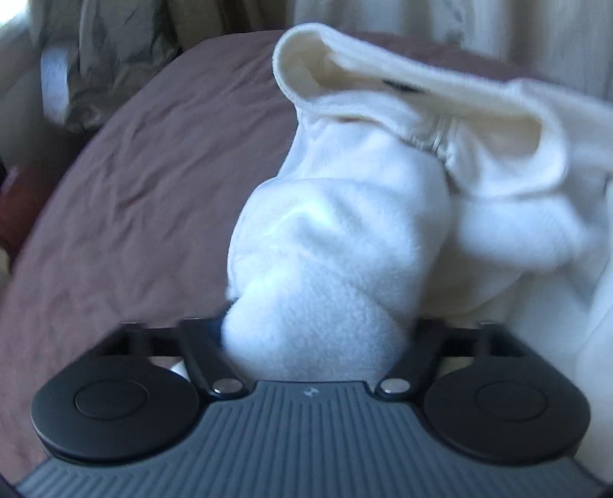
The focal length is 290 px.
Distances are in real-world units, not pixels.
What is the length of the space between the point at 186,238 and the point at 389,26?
0.555 m

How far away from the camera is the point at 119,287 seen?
0.216 metres

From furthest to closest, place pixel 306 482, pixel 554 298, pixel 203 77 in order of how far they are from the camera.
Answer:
pixel 203 77, pixel 554 298, pixel 306 482

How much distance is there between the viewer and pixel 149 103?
34.8cm

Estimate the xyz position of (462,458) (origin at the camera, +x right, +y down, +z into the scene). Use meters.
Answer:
(0.030, 0.041, 0.039)

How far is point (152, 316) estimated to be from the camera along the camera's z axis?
201 mm

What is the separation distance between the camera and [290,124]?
0.274m

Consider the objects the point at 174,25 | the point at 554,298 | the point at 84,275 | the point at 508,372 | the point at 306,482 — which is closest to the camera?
the point at 306,482

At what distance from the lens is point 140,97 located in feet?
1.199

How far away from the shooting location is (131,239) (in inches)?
9.31

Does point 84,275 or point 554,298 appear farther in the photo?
point 84,275

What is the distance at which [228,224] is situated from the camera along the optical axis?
228 millimetres

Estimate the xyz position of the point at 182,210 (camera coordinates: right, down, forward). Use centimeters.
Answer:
(-11.7, -3.5, 24.3)

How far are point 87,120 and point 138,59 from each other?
0.219 metres

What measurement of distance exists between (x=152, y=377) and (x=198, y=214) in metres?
0.197

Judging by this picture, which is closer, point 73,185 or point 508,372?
point 508,372

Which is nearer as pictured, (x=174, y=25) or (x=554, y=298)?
(x=554, y=298)

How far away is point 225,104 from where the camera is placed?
312 mm

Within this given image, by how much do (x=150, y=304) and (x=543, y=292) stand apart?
0.317 m

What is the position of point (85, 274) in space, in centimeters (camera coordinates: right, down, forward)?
(-23.1, 2.7, 22.5)

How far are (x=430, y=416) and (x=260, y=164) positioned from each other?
24.3cm

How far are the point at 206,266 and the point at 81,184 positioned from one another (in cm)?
25.9

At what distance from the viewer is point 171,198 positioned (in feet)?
0.827
